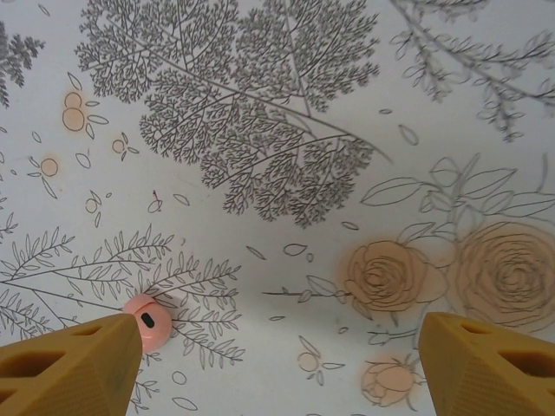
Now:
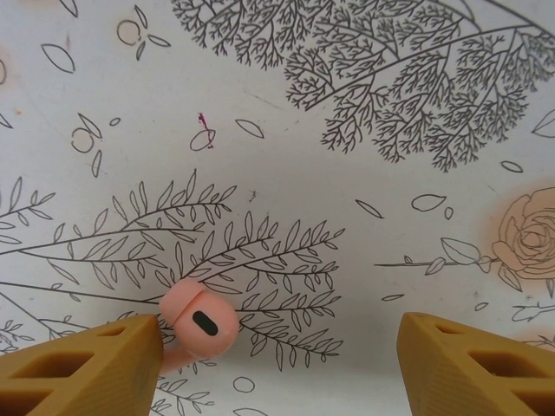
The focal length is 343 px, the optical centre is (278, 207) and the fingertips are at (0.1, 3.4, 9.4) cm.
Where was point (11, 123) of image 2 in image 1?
[57, 195]
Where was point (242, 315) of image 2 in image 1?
[177, 324]
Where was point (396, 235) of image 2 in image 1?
[275, 272]
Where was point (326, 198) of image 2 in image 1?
[228, 245]
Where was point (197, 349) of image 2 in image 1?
[142, 341]
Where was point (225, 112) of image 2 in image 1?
[168, 189]
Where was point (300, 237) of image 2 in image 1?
[212, 270]
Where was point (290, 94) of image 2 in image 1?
[203, 179]
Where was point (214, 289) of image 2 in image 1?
[160, 303]
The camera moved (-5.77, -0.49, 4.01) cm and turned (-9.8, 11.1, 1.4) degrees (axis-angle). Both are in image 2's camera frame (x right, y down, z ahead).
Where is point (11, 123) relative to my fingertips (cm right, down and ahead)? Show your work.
In image 1: (57, 195)
Lens distortion: small
With the camera's turn undone = (57, 195) rotated by (9.8, -11.1, -1.4) degrees = (-60, 135)
Shift in x = -60 - 11 = -71 px
Pixels from centre = -60 - 278 = -338 px
Depth = (focal length * move right - pixels from centre * move ahead) / shift = (343 * (-5.77) - (-338) * 4.01) / (-71) = (-1979.11 - (-1355.38)) / (-71) = -623.73 / (-71) = 8.8 cm
Right of the camera = (x - centre x) * depth / focal length = (11 - 278) * 8.8 / 343 = -6.9 cm
Down from the camera = (y - centre y) * depth / focal length = (123 - 207) * 8.8 / 343 = -2.2 cm
From the fingertips = (right, down, depth) - fingertips = (-6.9, -2.2, 8.8) - (0.1, 3.4, 9.4) = (-7.0, -5.6, -0.6) cm
Between the fingers? no
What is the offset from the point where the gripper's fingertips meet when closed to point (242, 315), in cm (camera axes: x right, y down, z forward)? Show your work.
In image 1: (177, 324)
Lens distortion: small
With the camera's turn undone = (177, 324) rotated by (9.8, -11.1, -1.4) degrees = (108, 271)
Shift in x = 108 - 242 = -134 px
Pixels from centre = 108 - 278 = -170 px
Depth = (focal length * move right - pixels from centre * move ahead) / shift = (343 * (-5.77) - (-170) * 4.01) / (-134) = (-1979.11 - (-681.7)) / (-134) = -1297.41 / (-134) = 9.7 cm
Right of the camera = (x - centre x) * depth / focal length = (242 - 278) * 9.7 / 343 = -1.0 cm
Down from the camera = (y - centre y) * depth / focal length = (315 - 207) * 9.7 / 343 = 3.1 cm
From the fingertips = (right, down, depth) - fingertips = (-1.0, 3.1, 9.7) - (0.1, 3.4, 9.4) = (-1.1, -0.3, 0.3) cm
Between the fingers? yes
